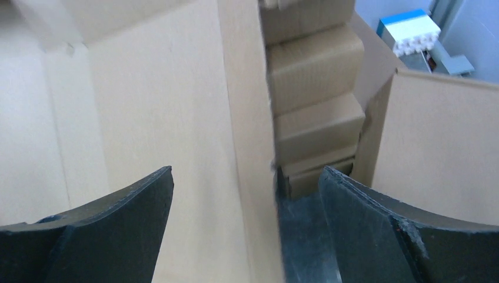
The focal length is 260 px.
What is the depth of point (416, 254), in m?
0.063
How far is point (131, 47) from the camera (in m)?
0.242
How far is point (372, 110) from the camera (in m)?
0.249
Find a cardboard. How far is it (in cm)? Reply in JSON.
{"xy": [314, 63], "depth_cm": 19.4}
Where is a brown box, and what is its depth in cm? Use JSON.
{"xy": [318, 130], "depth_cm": 22.1}
